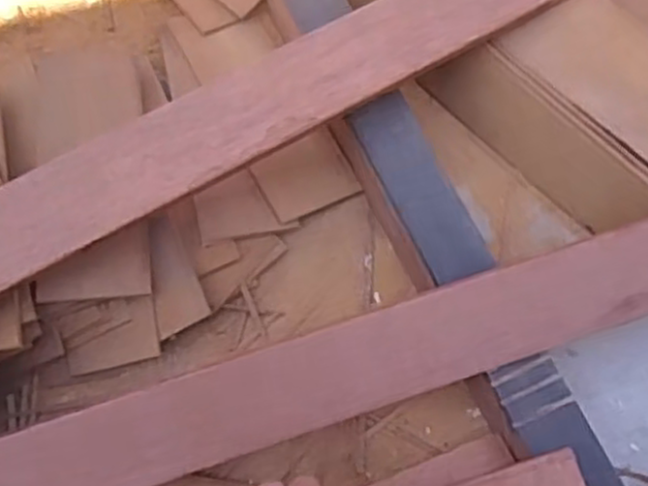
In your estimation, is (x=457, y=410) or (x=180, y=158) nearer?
(x=180, y=158)

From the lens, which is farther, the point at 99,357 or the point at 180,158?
the point at 99,357

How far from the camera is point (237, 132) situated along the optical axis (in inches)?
20.84

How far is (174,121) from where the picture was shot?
1.724ft

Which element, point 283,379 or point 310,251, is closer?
point 283,379

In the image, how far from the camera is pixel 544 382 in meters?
0.54

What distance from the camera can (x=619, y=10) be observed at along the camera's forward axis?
0.60 meters

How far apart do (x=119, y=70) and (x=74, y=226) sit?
182 mm

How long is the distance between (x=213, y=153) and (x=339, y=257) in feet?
0.51

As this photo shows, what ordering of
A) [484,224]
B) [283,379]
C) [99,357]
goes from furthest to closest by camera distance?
[484,224] > [99,357] > [283,379]

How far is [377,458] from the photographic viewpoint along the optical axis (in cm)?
57.9

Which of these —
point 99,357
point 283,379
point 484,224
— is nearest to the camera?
point 283,379

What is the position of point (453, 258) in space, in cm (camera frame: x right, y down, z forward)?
(9.4, 1.1, 56.4)

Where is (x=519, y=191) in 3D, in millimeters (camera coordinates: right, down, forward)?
(160, -42, 642)

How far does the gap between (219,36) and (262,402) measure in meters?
0.33

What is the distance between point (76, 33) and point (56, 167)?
0.23 meters

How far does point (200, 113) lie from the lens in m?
0.53

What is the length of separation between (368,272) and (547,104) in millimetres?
191

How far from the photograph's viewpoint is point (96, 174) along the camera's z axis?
1.656 ft

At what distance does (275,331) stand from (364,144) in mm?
162

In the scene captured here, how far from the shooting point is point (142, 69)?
2.060 feet

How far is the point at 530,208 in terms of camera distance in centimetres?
64.3

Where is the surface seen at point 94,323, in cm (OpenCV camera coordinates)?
(-17.3, 6.1, 57.2)
